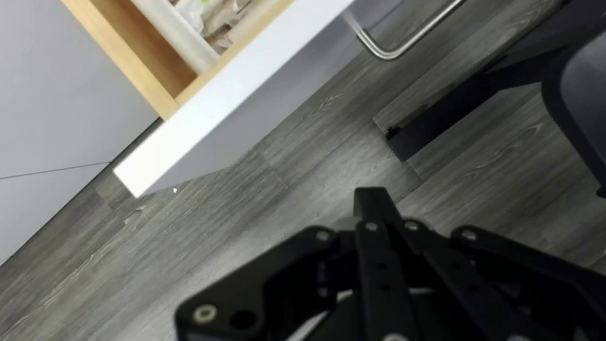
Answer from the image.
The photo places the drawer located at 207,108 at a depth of 6.8 in.
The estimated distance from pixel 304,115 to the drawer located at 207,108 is 32.1 in.
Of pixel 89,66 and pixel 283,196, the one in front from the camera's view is pixel 89,66.
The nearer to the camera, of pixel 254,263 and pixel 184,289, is pixel 254,263.
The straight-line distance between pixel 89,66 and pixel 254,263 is 22.7 in.
